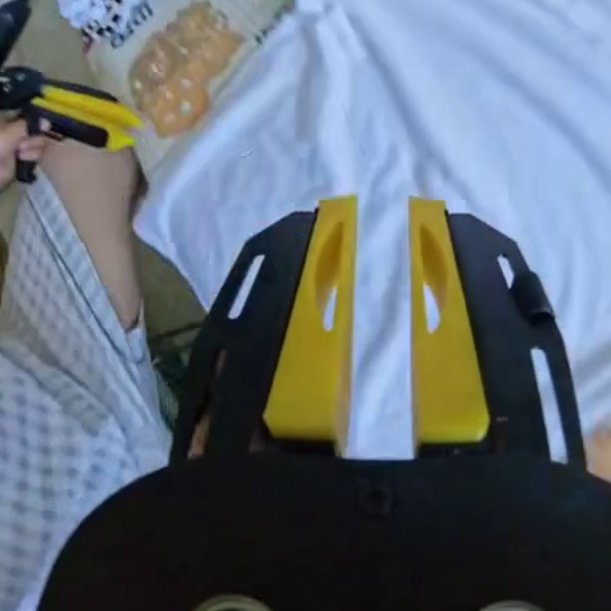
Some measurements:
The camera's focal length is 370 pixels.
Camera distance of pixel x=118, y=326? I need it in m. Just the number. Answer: 0.485
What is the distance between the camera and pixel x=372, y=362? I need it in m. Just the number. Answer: 0.345
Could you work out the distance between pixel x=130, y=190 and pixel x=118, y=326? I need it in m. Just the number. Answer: 0.199
